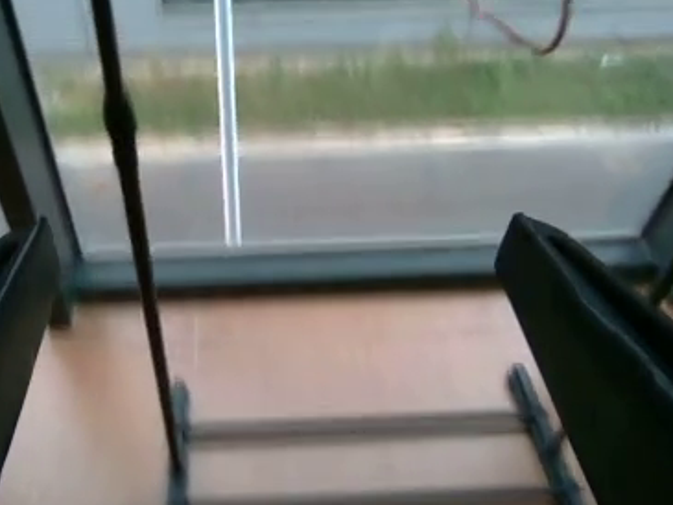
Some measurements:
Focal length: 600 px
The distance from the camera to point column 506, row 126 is 54.2 inches.
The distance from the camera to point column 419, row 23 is 45.6 inches.
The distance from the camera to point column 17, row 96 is 41.6 inches.
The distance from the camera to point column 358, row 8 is 44.0 inches.
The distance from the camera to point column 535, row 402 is 54.4 inches.
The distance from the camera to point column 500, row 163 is 57.3 inches.
